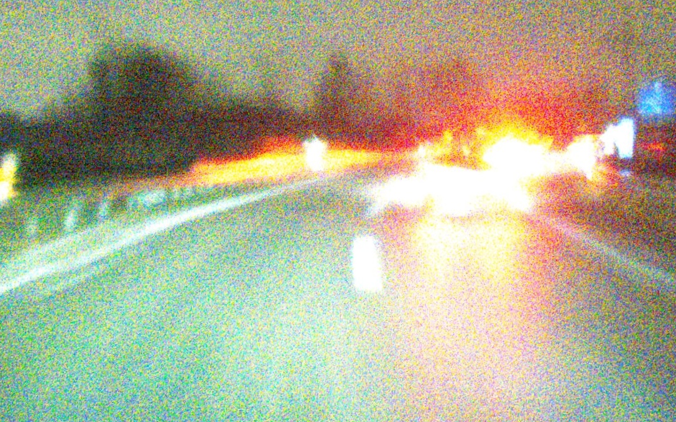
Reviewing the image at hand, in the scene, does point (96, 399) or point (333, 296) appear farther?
point (333, 296)

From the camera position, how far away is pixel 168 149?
3736 centimetres

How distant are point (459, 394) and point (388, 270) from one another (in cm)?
648

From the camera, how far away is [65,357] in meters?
7.34

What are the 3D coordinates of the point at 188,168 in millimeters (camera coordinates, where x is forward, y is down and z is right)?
(43959, -1788, -6588)

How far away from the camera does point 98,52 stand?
52.8 meters

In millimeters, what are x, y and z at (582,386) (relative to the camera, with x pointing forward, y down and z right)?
(6950, 1125, 1645)

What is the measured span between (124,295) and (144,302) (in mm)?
477

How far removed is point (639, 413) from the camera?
6372 millimetres

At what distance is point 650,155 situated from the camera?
80.5m

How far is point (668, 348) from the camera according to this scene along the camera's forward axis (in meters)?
8.58

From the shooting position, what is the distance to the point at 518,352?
26.3ft

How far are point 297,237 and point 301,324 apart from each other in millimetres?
8364

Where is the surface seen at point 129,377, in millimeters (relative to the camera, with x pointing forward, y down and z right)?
(6851, 1077, -1417)

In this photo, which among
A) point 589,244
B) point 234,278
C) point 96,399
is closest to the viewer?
point 96,399

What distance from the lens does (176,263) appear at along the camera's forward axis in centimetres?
1322

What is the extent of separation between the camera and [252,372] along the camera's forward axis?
707cm

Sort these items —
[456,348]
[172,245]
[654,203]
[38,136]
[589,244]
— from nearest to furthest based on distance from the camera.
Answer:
[456,348], [172,245], [589,244], [654,203], [38,136]

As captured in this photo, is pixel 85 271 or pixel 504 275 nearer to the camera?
pixel 85 271

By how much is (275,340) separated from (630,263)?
28.2ft

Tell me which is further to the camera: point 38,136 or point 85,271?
point 38,136

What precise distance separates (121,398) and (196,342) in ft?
6.07

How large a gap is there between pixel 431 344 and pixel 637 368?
1607 millimetres
